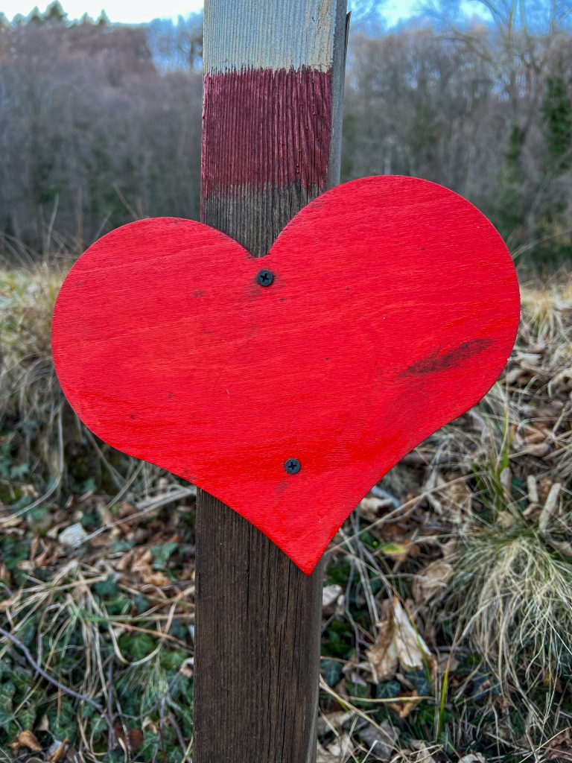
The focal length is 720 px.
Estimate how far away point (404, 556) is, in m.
0.74
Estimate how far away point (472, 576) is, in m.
0.68
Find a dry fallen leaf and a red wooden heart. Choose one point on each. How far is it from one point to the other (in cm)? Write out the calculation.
Dry fallen leaf: pixel (395, 644), depth ≈ 67.0 cm
Red wooden heart: pixel (289, 349), depth ≈ 40.7 cm
Gap across the image ≈ 28.1 cm
Depth gap = 67.0 − 40.7 = 26.3 cm
Straight-line distance = √(gap across the image² + depth gap²) = √(28.1² + 26.3²) = 38.5 cm
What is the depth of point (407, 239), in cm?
39.8
